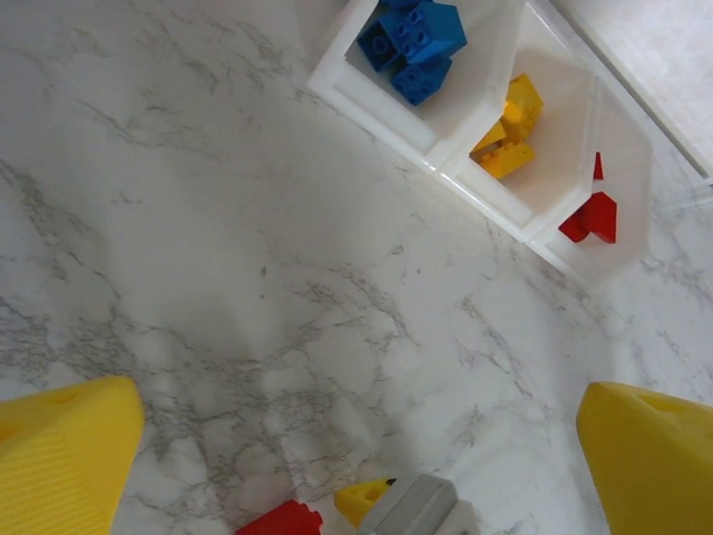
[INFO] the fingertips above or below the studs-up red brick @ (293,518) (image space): above
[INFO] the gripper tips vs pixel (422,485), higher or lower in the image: higher
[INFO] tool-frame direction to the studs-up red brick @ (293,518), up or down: down
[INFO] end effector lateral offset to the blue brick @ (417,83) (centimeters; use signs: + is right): +5
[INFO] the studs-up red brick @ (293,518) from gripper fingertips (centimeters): 20
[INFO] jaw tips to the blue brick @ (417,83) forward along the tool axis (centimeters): 32
